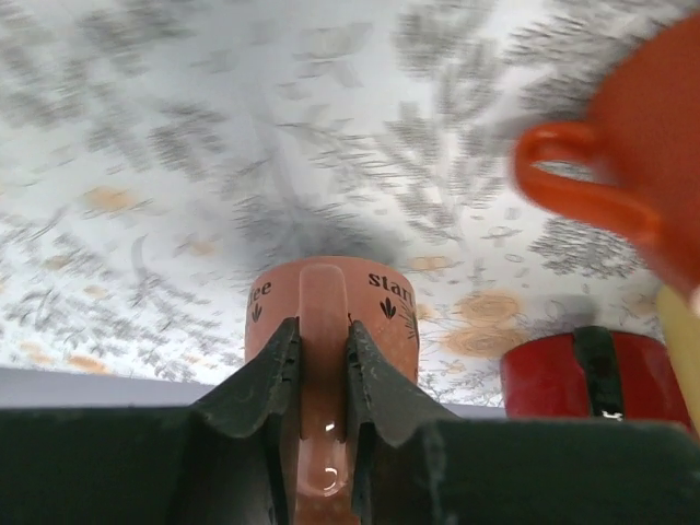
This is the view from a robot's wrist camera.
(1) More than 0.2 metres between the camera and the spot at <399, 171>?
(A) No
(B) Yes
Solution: A
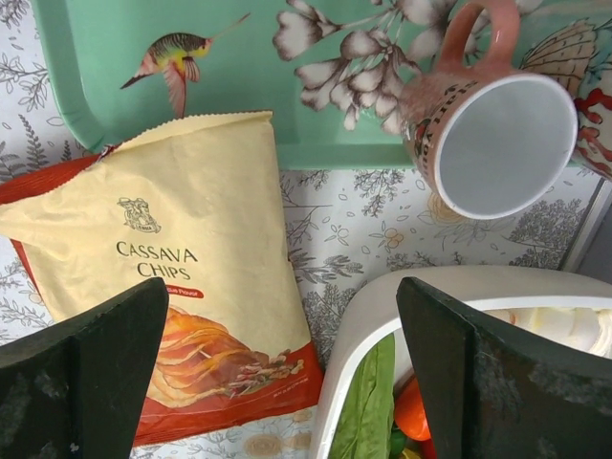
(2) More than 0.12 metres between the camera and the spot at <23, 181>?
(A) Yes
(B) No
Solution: A
